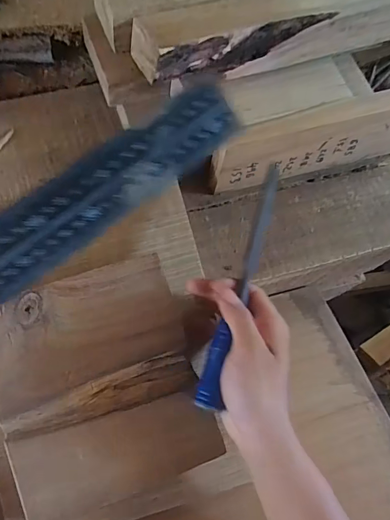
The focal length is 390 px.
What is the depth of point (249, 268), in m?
0.32
